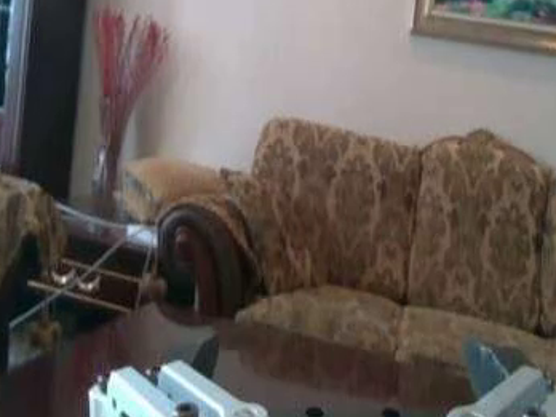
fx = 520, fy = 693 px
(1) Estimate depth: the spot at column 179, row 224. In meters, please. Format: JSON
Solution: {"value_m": 1.843}
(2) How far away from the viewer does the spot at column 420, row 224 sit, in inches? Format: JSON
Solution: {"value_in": 86.4}
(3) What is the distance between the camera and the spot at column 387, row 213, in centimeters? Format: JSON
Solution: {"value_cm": 222.0}
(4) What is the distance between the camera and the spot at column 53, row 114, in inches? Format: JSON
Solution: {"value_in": 110.9}
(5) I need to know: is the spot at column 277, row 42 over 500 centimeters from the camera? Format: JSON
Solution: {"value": false}
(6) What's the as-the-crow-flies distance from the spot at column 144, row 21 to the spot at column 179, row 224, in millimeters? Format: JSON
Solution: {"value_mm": 1326}
